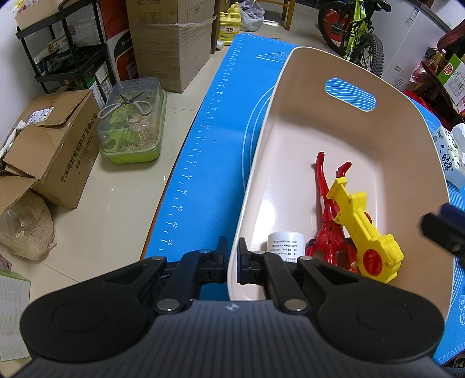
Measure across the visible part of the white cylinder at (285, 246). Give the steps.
True size ≈ 3.6 cm
Edge pixels: (266, 245), (305, 248)
Size in the image = √((305 - 266)² + (248 - 245)²) = 39 px
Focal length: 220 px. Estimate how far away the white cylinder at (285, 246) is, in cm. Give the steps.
Depth = focal length · true size / size in the image = 220 · 3.6 / 39 = 20.3 cm
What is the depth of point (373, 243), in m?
0.160
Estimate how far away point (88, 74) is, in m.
0.633
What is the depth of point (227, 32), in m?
1.126
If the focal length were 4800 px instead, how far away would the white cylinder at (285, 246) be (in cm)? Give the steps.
Depth = focal length · true size / size in the image = 4800 · 3.6 / 39 = 443.1 cm
